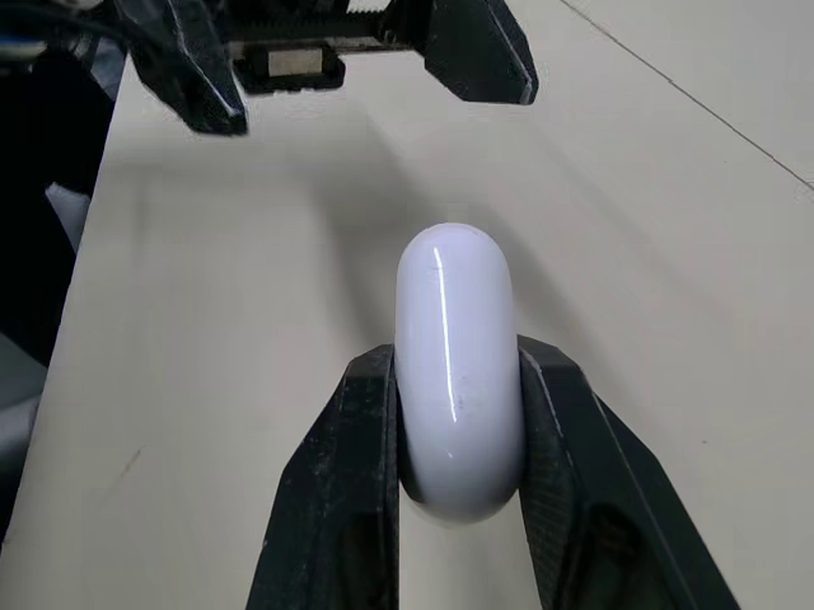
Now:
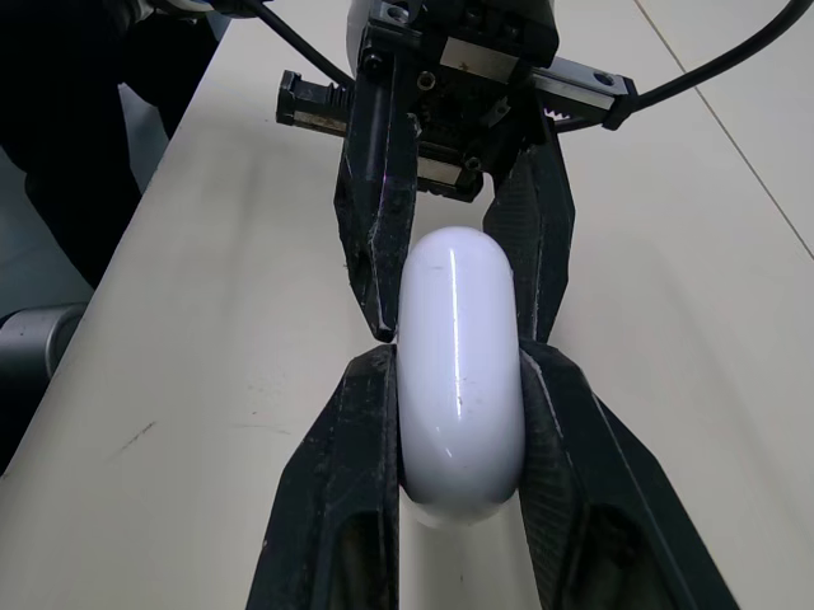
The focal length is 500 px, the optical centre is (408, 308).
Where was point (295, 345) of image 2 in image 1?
[263, 337]
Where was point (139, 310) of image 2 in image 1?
[102, 351]
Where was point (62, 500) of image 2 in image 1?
[68, 543]
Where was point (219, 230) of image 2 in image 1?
[163, 257]
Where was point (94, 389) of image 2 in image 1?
[75, 434]
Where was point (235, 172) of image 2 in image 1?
[166, 201]
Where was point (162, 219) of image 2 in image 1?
[105, 263]
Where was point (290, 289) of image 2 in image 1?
[245, 289]
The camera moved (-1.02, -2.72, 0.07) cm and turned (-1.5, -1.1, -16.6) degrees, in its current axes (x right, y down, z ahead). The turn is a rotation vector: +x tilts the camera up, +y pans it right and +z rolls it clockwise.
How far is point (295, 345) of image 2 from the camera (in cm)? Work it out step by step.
Match in image 1: (263, 337)
Lens distortion: small
Without the rotation = (263, 337) rotated by (1.5, 1.1, 16.6) degrees = (273, 283)
Parallax in y = 283 - 345 = -62 px
Pixels from centre = 283 - 308 = -25 px
Depth = (focal length * move down - pixels from centre * move ahead) / parallax = (500 * (-2.72) - (-25) * 0.07) / (-62) = (-1360 - (-1.75)) / (-62) = -1358.25 / (-62) = 21.9 cm
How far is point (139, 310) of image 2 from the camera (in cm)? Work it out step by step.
Match in image 1: (102, 351)
Lens distortion: small
Without the rotation = (102, 351) rotated by (1.5, 1.1, 16.6) degrees = (117, 251)
Parallax in y = 251 - 310 = -59 px
Pixels from centre = 251 - 308 = -57 px
Depth = (focal length * move down - pixels from centre * move ahead) / parallax = (500 * (-2.72) - (-57) * 0.07) / (-59) = (-1360 - (-3.99)) / (-59) = -1356.01 / (-59) = 23.0 cm
